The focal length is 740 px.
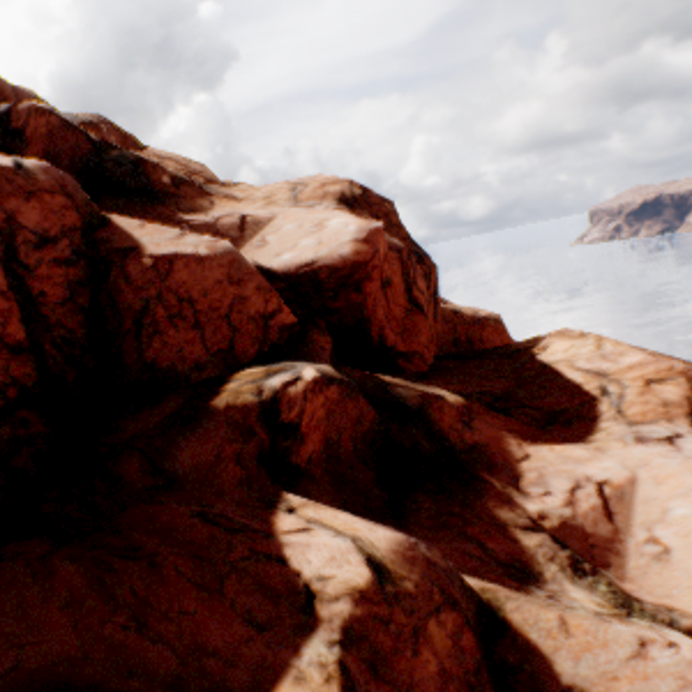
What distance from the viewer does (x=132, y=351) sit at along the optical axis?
1976 cm

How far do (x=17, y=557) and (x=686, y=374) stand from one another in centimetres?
2024

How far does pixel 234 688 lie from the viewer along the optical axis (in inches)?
381

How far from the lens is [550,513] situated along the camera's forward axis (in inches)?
720

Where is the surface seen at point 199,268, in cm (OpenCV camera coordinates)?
(-417, -213, 2074)

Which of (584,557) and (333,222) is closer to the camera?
(584,557)

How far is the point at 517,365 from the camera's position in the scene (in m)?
27.2

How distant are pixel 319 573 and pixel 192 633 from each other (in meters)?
2.56

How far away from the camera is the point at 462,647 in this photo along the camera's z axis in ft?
41.7

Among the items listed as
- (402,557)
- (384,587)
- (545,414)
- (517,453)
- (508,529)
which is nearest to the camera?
(384,587)

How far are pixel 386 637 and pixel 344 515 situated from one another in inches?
122

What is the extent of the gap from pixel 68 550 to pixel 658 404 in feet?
58.0

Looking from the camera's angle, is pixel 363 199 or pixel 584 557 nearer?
pixel 584 557

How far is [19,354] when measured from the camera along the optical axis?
18.1 m

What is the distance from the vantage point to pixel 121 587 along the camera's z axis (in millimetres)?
11424

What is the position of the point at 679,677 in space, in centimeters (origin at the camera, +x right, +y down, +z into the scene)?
(578, 582, 1308)

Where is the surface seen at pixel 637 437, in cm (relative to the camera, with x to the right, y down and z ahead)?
(817, 266, 2164)

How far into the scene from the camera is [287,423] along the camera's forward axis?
16.9 meters

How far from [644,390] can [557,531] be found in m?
7.62

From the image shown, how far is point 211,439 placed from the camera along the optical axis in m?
16.5

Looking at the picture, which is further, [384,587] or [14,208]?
[14,208]

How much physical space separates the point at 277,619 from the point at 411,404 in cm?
989

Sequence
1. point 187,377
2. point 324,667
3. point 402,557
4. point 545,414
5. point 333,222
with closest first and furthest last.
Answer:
point 324,667 < point 402,557 < point 187,377 < point 545,414 < point 333,222
